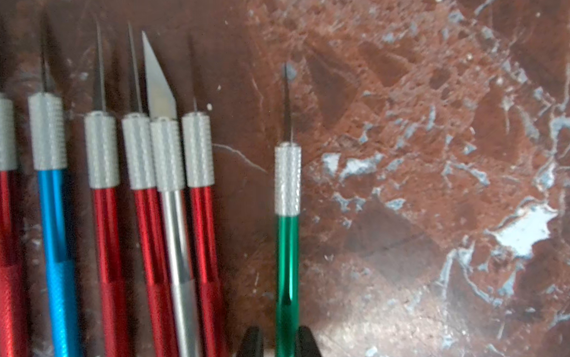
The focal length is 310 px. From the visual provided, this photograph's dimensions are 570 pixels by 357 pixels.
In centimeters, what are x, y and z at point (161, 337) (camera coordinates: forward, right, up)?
(9.9, -4.0, -4.7)

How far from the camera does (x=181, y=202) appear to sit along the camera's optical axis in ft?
0.305

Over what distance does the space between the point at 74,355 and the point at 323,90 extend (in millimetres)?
112

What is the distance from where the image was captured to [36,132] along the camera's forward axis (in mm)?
87

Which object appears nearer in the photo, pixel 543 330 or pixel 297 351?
pixel 297 351

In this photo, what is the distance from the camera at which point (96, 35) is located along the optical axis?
0.299 ft

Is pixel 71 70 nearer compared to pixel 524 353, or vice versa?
pixel 71 70

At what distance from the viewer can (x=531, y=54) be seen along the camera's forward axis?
0.100 m

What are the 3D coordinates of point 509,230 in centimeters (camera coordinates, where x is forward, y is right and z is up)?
(10.8, 7.6, -1.6)

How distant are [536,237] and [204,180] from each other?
4.45 inches

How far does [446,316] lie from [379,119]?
0.069 m

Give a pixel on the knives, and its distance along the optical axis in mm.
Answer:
(109, 250), 95 mm

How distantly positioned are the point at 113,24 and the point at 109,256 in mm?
66

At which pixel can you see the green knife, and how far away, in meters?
[288, 257], 0.099 meters

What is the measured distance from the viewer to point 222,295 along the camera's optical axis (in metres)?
0.102

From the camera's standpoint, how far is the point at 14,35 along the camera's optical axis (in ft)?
0.295

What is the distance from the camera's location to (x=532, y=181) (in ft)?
0.348

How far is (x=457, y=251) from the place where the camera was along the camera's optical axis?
0.354 feet
